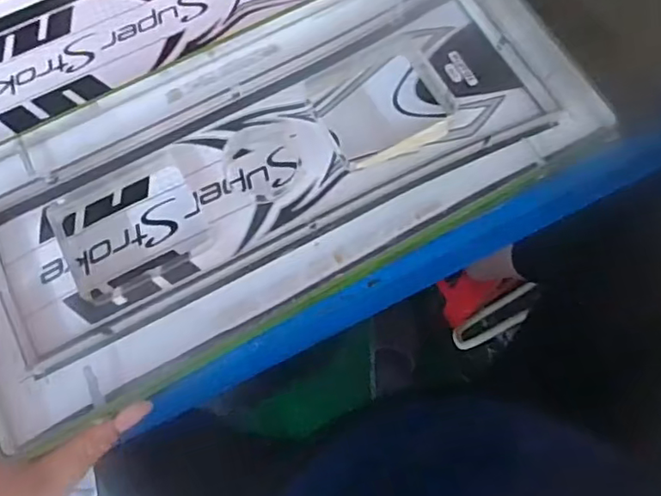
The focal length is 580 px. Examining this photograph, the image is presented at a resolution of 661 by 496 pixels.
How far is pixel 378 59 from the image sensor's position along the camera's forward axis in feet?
0.989

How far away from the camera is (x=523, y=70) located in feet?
0.955

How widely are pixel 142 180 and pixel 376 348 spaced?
1.080 m

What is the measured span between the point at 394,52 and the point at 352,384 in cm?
106.5

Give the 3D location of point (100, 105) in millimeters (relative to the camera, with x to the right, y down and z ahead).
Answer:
(-114, -70, 279)

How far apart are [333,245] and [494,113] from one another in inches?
4.09

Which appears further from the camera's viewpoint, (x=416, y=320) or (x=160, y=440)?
(x=416, y=320)

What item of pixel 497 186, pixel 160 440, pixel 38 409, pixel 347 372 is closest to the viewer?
pixel 38 409

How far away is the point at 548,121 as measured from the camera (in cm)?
28.2

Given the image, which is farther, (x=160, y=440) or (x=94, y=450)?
(x=160, y=440)

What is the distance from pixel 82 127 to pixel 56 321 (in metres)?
0.093

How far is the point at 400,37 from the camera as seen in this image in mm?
303

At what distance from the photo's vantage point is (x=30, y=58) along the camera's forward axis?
0.302 meters

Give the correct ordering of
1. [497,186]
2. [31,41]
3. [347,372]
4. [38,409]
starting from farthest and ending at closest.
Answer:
[347,372] → [31,41] → [497,186] → [38,409]

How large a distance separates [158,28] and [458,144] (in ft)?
0.572

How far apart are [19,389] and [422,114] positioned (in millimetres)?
224

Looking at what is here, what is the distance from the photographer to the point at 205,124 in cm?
28.4

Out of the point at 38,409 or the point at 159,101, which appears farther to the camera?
the point at 159,101

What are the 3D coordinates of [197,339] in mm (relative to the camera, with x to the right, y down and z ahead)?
(-59, 40, 256)

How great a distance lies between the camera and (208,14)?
0.312 meters

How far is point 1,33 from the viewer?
12.06 inches

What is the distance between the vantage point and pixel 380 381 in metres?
1.302

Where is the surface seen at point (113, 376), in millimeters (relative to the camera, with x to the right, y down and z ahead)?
(-92, 54, 246)
